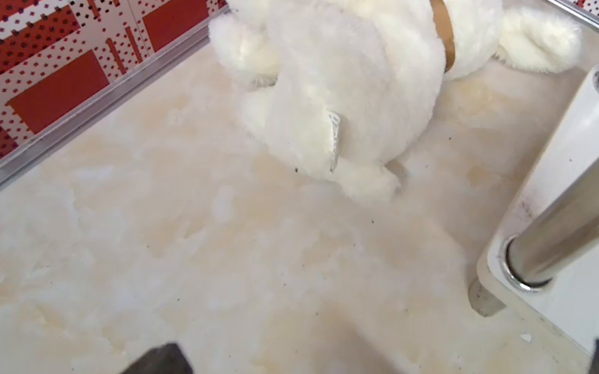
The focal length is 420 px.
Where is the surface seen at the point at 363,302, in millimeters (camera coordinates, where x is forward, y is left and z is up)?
(280, -43, -68)

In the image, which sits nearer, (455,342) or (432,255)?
(455,342)

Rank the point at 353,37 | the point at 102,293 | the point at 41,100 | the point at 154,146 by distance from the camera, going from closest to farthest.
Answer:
the point at 353,37 → the point at 102,293 → the point at 154,146 → the point at 41,100

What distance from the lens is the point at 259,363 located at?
26.8 cm

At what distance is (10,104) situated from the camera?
1.163 feet

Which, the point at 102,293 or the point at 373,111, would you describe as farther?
the point at 102,293

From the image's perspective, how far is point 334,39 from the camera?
0.737 ft

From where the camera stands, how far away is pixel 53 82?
0.368 m

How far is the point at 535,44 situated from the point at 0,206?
1.276 feet

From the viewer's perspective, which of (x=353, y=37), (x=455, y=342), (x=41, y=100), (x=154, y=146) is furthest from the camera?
(x=41, y=100)

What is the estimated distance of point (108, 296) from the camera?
0.287 metres

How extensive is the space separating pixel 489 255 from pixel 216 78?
24.5 cm

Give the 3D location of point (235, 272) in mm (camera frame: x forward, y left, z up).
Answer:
(290, 37, -49)

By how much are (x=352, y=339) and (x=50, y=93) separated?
29.6 cm

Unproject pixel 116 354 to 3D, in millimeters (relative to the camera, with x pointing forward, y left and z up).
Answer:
(273, 97, -85)

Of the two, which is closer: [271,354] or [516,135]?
[271,354]

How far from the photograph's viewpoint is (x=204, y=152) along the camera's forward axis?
1.076ft

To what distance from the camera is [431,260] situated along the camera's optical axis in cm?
29.0

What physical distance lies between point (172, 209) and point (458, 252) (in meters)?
0.197

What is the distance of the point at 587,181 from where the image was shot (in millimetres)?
153

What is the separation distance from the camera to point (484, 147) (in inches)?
12.90

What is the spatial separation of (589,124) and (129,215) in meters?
0.315

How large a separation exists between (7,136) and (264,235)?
0.221 meters
